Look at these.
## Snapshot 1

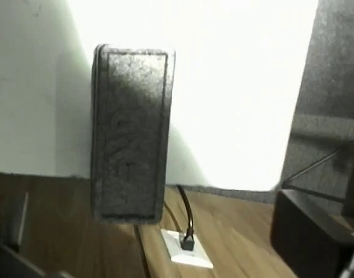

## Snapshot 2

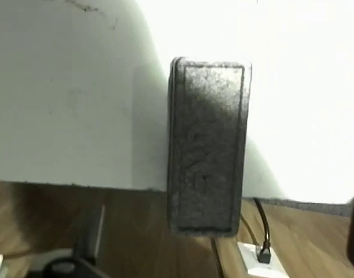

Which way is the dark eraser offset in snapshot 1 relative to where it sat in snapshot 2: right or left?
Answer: left
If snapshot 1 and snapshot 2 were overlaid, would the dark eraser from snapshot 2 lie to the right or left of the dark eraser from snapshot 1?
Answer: right
